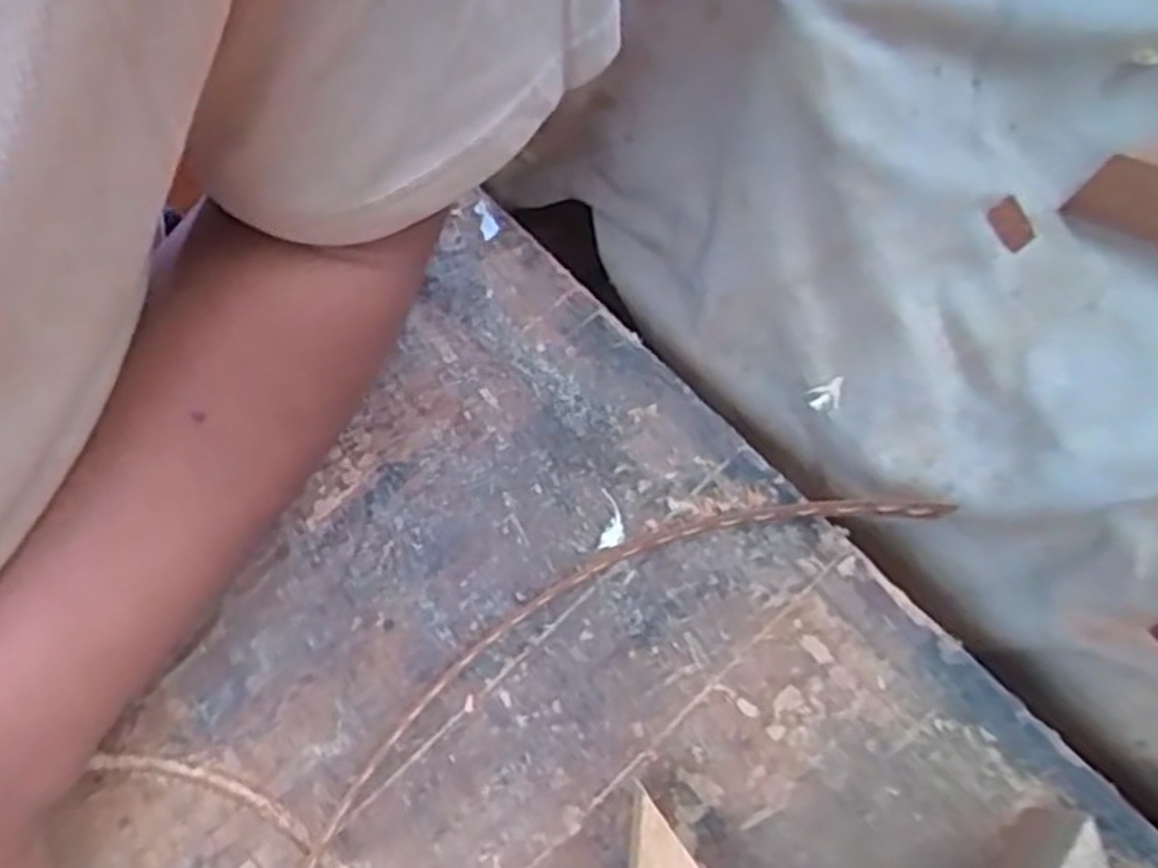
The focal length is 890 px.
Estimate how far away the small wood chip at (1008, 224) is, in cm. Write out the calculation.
Edge pixels: (996, 203), (1025, 246)
Physical span: about 2.0 cm
Span in the image = sqrt((1025 - 996)^2 + (246 - 203)^2) = 52 px
Depth = focal length * physical span / span in the image = 890 * 2.0 / 52 = 34.2 cm
